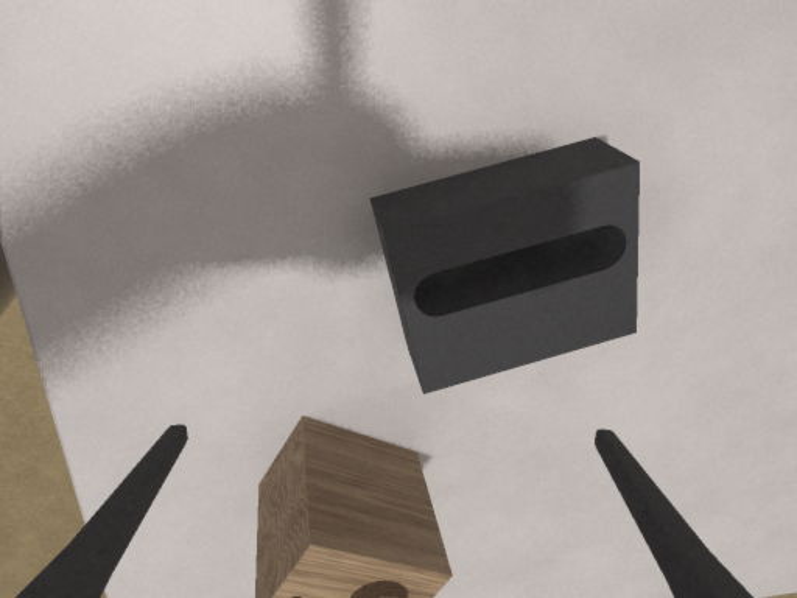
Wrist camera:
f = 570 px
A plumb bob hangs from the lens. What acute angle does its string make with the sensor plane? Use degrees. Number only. 58
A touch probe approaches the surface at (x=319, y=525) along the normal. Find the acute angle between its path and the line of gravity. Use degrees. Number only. 90
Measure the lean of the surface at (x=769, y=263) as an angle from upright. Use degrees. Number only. 90
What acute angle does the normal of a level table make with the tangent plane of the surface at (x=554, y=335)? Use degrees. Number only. 90
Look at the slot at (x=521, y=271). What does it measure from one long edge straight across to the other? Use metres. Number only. 0.02
